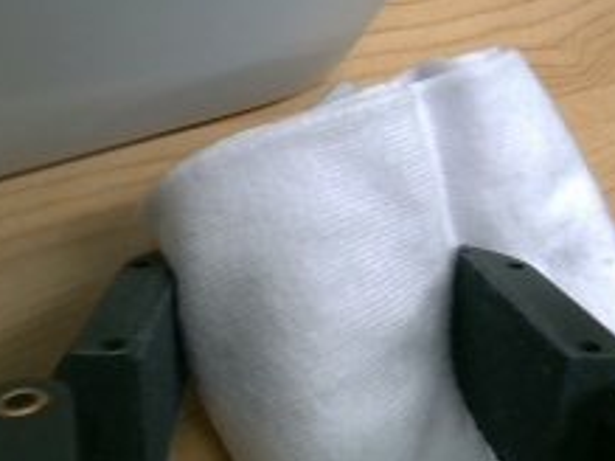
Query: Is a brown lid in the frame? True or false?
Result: false
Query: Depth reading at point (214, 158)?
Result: 9.7 centimetres
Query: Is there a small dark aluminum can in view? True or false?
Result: false
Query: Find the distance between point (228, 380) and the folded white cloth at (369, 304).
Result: 2.6 centimetres
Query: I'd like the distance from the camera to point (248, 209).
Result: 9.5 centimetres
